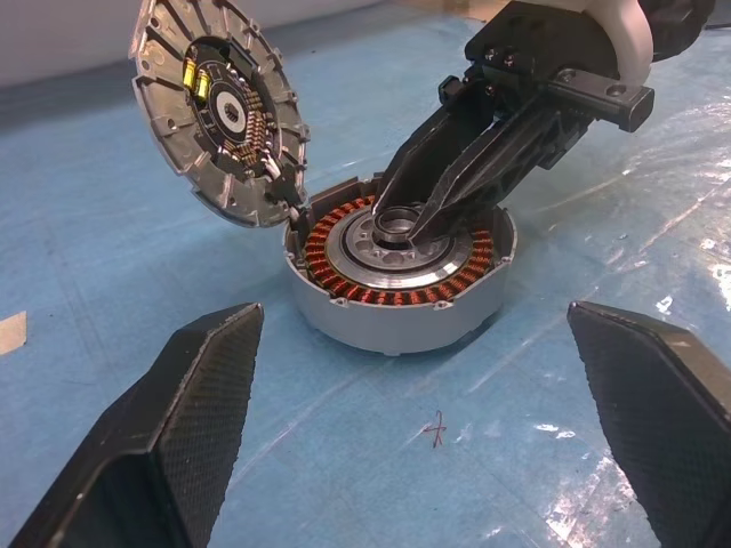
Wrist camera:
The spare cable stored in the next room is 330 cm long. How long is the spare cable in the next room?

The spare cable is 330 cm long.

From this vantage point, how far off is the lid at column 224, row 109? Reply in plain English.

Approximately 16.9 cm.

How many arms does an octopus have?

An octopus has eight arms.

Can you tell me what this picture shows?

It shows a round grey motor-like device lying open on a blue surface, with a black gripper reaching into it and two dark fingers in the foreground.

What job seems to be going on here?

A motor-like device seems to be being assembled or taken apart with robot grippers.

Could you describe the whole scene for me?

An opened round grey housing with a ring of copper-coloured coils sits on a shiny, scuffed blue surface, and its cover with a circuit board stands tilted up beside it. A black gripper on a pale arm reaches into the middle of the housing from the upper right. Two dark textured gripper fingers frame the view from the lower corners.

